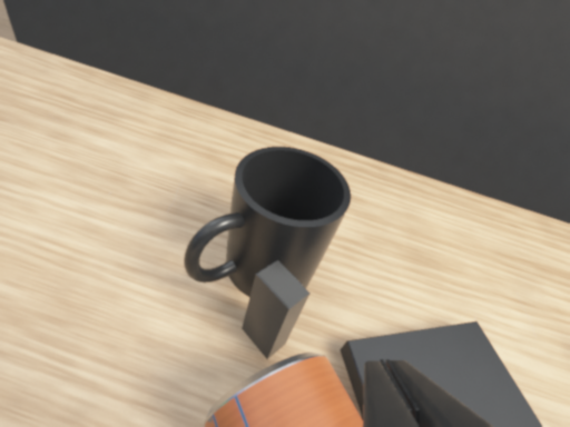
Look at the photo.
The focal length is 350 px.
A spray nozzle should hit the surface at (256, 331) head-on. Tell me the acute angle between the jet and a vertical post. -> about 90 degrees
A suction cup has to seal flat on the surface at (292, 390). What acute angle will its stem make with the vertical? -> about 0 degrees
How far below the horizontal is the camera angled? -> about 45 degrees
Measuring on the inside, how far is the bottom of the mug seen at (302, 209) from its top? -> about 85 mm
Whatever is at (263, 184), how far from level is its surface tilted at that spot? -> about 89 degrees
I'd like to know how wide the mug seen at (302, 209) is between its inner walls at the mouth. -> about 69 mm
